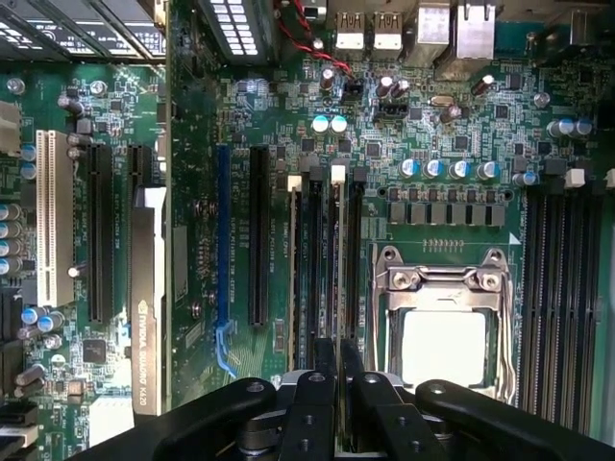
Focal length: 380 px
Question: Distance of the graphics card located at (144,307) from camera < 32 centimeters?
Answer: Yes

Question: Tell me which of the spot at pixel (38,303) and the spot at pixel (199,192) is more distant from the lens.
Answer: spot at pixel (38,303)

Question: camera to the white latch located at (337,174) distance pls
In cm, please. Number only.
Answer: 17.7

Question: How much distance separates the camera from the spot at pixel (252,61) (cm)? Number only.
Answer: 18.8

Question: Estimate the distance from the camera to the spot at pixel (614,327). In cm, please. Number only.
Answer: 20.0

Question: Work out how far the spot at pixel (461,82) is from the graphics card located at (144,307). In cm, please. Number only.
Answer: 18.3

Question: Tell me how far into the scene the spot at pixel (403,137) sits, measured from the camera. In cm, please. Number only.
Answer: 19.5

Question: How far is the spot at pixel (461,82) from me, looking through this camera (cm)? Number only.
Answer: 19.4

